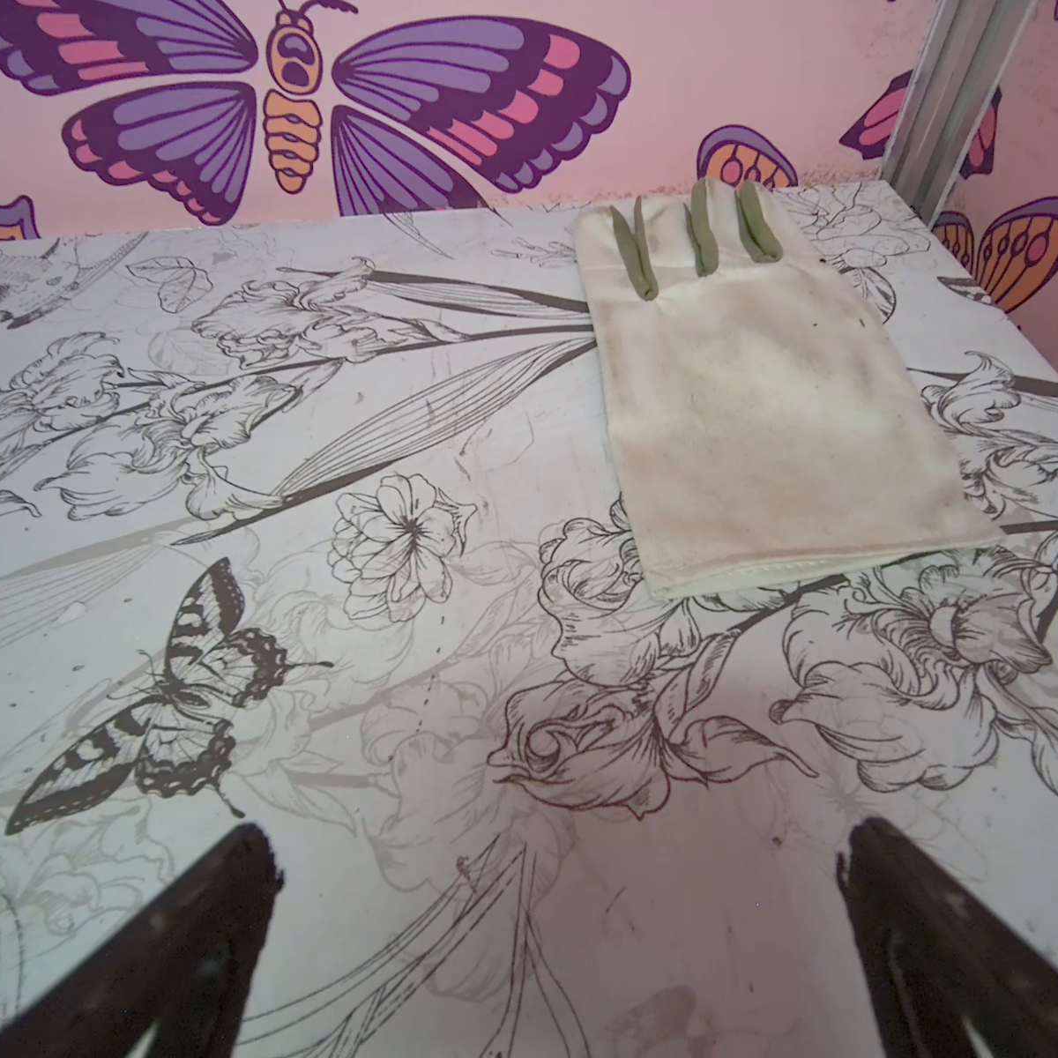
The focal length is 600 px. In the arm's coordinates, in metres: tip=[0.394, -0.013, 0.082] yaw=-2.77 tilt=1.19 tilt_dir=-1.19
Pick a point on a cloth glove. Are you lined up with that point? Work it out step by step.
Cloth glove: at (759, 393)
Going straight down, the gripper lands at: (570, 942)
Error right in the image ~ 0.083 m
Error up in the image ~ 0.185 m
Image right, in the arm's axes = (cos(yaw), sin(yaw)) = (cos(-2.77), sin(-2.77)) = (-0.932, -0.363)
Image up, in the arm's axes = (-sin(yaw), cos(yaw)) = (0.363, -0.932)
Move = error right * image right + error up * image up = 0.083 * (-0.932, -0.363) + 0.185 * (0.363, -0.932) = (-0.010, -0.203) m
New position = tip + move = (0.394, -0.013) + (-0.010, -0.203) = (0.384, -0.216) m
Distance to move = sqrt((-0.010)**2 + (-0.203)**2) = 0.203 m
Lined up (within 0.02 m)? 0.203 >= 0.02, so no
